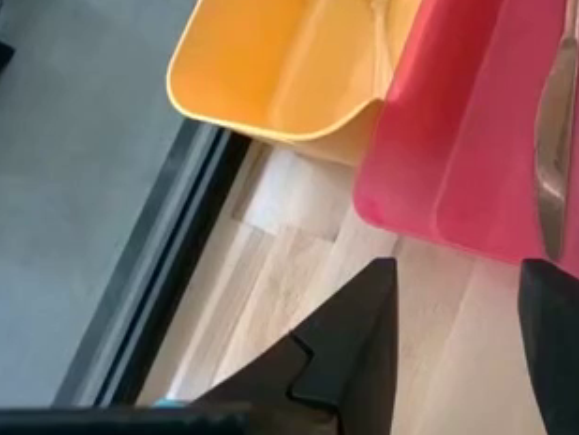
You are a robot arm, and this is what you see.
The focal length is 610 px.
[request] If I'm looking through this camera, how far away is the spot at pixel (265, 32), in cm?
[reply] 40.1 centimeters
[request] For this image, determine the depth of the spot at pixel (536, 167). In cm, please.
[reply] 29.2 centimeters
[request] Can you tell me whether the spot at pixel (124, 434) or the spot at pixel (405, 201) is closer to the camera?
[reply] the spot at pixel (124, 434)
[request] I want the depth gap: how far behind the spot at pixel (385, 261) is the spot at pixel (446, 107), in cm?
[reply] 21.6 centimeters
[request] Could you estimate how far the spot at pixel (508, 218) is from the camera, in cm?
[reply] 29.8 centimeters
[request] How far is the spot at pixel (124, 434) away from the spot at pixel (405, 201), in cm?
[reply] 27.7 centimeters
